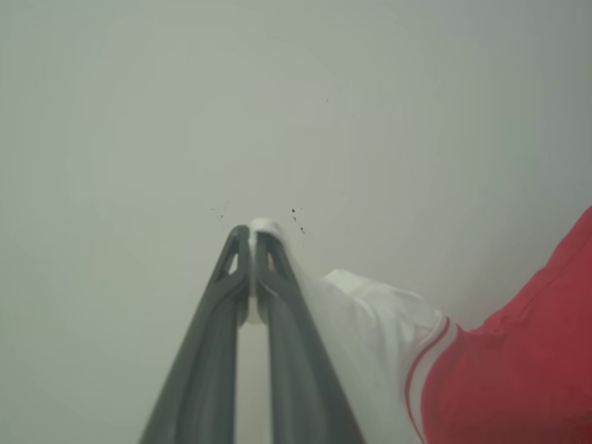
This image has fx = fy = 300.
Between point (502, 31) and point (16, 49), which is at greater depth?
point (502, 31)
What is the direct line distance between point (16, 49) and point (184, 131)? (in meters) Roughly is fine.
0.24
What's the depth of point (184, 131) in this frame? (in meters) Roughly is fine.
0.39
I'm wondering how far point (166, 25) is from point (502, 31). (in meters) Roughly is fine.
0.46
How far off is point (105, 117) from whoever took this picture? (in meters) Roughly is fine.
0.37
